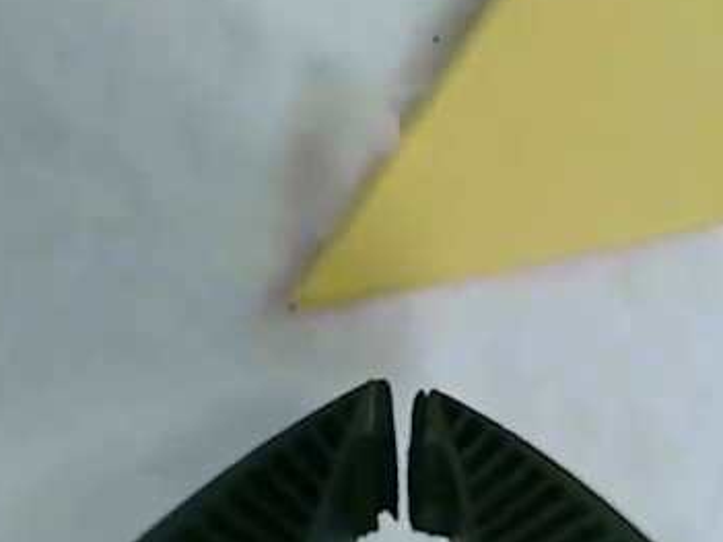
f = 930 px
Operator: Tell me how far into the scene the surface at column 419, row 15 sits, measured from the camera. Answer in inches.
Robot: About 5.6 inches.
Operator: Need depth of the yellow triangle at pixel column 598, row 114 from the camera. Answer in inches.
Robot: About 5.5 inches.
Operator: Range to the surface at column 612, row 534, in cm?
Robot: About 9.8 centimeters.
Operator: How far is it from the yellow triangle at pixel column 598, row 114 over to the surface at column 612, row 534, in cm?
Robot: About 6.7 centimeters.
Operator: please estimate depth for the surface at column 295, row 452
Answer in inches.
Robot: About 4.6 inches.
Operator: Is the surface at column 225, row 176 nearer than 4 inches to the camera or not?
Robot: No.
